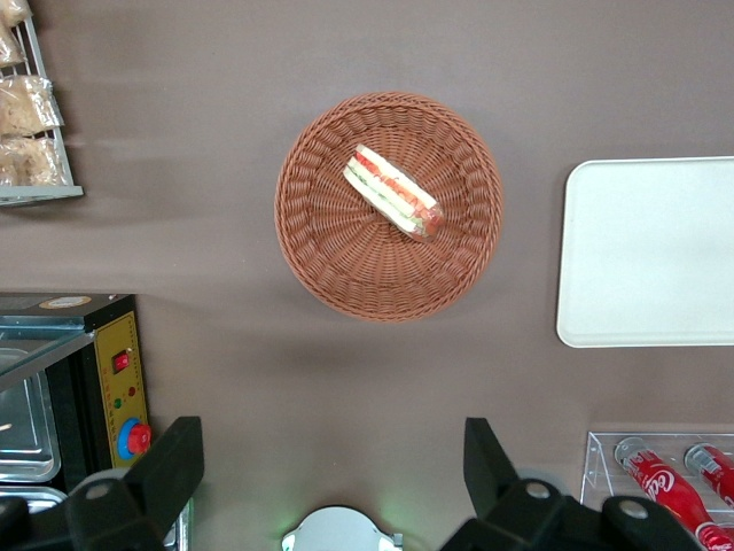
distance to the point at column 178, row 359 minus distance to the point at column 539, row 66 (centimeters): 11.3
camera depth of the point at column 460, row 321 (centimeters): 65.6
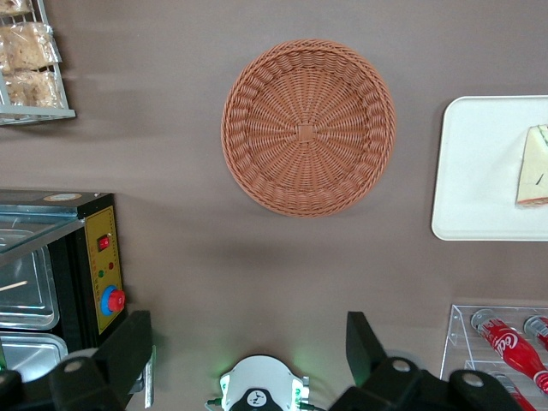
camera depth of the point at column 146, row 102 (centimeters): 61.3
